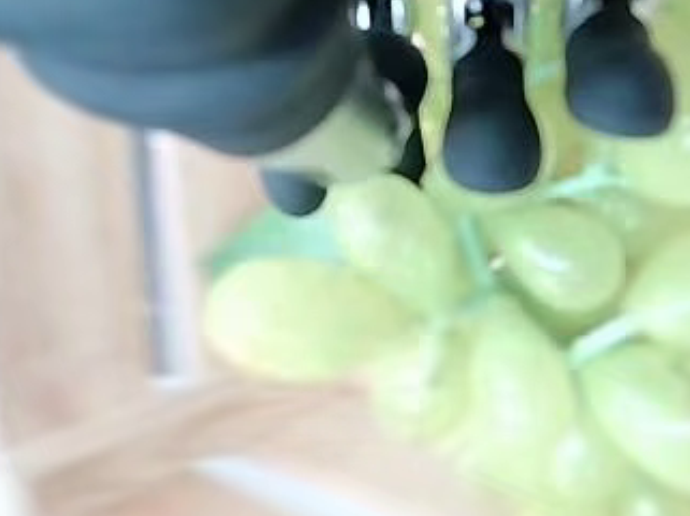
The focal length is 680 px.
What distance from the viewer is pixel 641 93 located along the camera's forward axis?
92mm

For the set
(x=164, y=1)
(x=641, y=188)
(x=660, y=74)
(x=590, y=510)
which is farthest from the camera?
(x=590, y=510)

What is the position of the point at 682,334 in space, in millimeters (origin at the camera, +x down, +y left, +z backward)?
(15, -65, -129)

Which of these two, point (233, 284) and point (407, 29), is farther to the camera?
point (233, 284)

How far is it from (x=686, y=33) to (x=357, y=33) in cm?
6.9

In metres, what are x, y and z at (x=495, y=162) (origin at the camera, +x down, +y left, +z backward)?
(-0.015, -0.023, -0.102)

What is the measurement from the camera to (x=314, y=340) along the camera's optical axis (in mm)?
143

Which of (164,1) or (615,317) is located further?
(615,317)

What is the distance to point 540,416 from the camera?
14.0 centimetres

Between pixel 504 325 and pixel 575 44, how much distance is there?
0.210 feet

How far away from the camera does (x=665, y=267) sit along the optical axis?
0.425 ft

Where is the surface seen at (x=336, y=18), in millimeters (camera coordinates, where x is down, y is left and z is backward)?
(-26, 1, -71)

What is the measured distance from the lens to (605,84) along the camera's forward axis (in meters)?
0.094

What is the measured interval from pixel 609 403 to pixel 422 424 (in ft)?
0.126

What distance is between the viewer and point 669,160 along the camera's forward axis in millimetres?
113

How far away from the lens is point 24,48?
6.3 centimetres

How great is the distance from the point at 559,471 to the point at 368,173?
8.1 cm

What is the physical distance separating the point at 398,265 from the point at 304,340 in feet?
0.082

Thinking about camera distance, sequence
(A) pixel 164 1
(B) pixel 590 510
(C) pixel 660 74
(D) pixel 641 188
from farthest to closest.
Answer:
(B) pixel 590 510 > (D) pixel 641 188 > (C) pixel 660 74 > (A) pixel 164 1

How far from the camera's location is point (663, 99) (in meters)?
0.092

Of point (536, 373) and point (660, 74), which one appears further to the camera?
point (536, 373)

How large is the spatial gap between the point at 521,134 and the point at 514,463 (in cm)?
7.7

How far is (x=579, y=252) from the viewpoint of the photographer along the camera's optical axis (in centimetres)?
13.1
